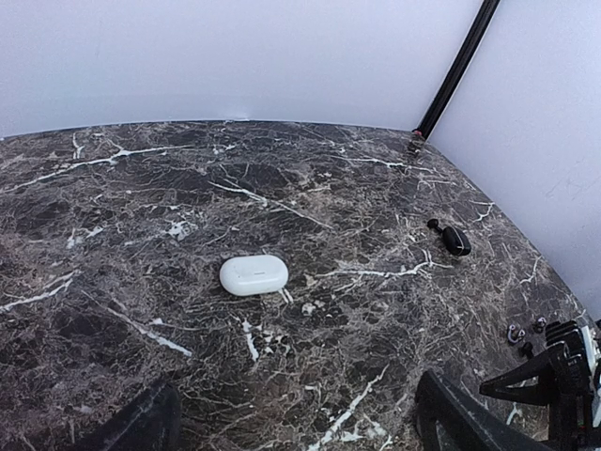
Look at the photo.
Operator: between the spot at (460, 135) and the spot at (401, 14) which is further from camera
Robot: The spot at (460, 135)
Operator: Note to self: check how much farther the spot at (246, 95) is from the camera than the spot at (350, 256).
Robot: 17.0 centimeters
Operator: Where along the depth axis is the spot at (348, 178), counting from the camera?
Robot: 51.7 centimeters
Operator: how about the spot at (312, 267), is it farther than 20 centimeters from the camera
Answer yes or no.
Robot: Yes
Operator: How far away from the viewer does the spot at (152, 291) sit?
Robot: 27.0 centimeters
